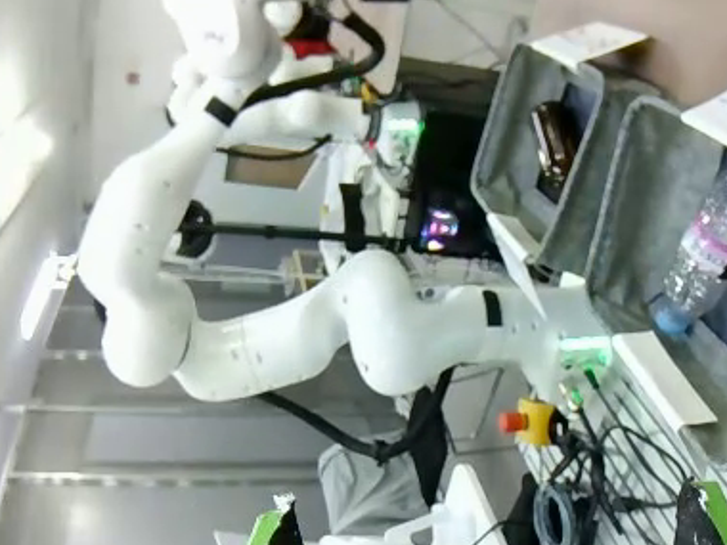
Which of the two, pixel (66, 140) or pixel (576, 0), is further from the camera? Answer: My answer is pixel (66, 140).
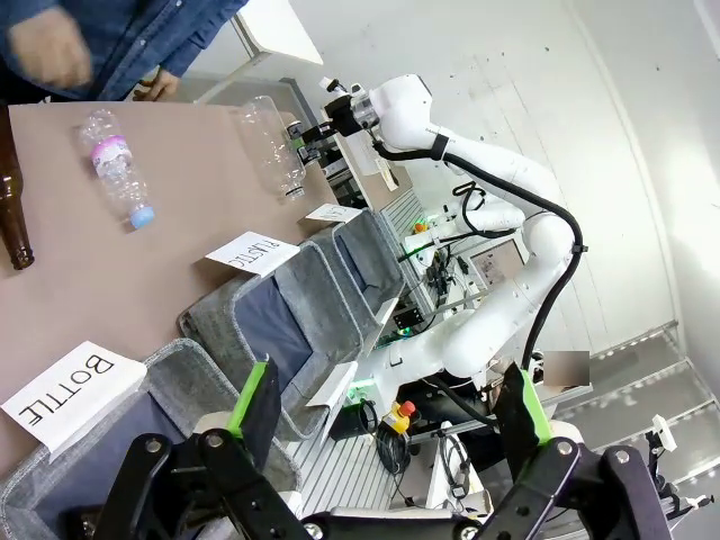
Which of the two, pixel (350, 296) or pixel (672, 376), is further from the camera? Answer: My answer is pixel (672, 376).
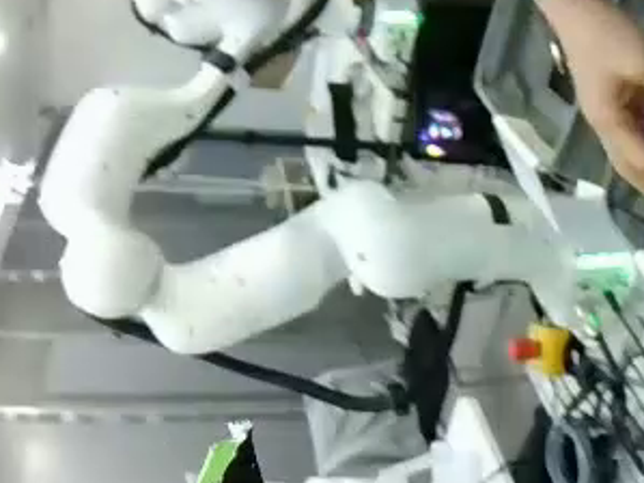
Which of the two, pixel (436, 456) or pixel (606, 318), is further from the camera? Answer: My answer is pixel (436, 456).
